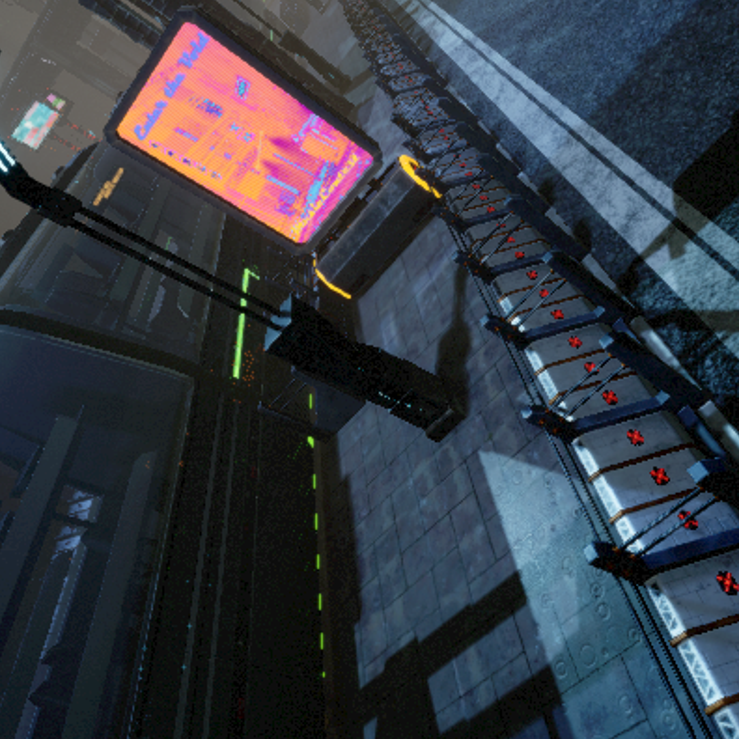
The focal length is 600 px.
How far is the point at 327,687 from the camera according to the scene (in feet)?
28.9

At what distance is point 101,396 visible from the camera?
886 cm

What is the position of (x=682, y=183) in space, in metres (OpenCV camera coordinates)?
(3.32, -1.97, 5.84)

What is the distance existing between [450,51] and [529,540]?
11.3 metres

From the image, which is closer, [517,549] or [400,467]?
[517,549]

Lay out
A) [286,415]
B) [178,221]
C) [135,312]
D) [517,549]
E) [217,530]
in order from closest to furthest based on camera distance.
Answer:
[517,549] < [217,530] < [286,415] < [178,221] < [135,312]

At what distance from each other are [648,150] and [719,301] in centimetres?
241

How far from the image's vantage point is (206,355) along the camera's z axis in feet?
31.4

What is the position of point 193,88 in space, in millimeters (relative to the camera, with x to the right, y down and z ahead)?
(-5534, -8914, 18324)

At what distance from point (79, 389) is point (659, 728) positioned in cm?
772

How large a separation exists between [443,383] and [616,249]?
260 cm

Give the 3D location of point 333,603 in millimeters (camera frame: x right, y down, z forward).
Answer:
(-484, 3399, 9599)

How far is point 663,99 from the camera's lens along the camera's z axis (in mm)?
6536

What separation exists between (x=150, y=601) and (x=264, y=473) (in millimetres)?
2443

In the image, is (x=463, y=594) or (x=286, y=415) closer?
(x=463, y=594)

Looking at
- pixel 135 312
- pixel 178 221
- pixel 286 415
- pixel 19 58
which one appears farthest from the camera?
pixel 19 58

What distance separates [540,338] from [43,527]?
5962mm

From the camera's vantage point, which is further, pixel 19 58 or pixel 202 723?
pixel 19 58

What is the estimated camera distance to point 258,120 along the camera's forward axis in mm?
14294

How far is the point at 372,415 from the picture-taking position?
8986 millimetres

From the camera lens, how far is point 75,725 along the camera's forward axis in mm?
5757

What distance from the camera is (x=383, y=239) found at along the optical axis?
10138 mm

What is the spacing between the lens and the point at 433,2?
1535 centimetres
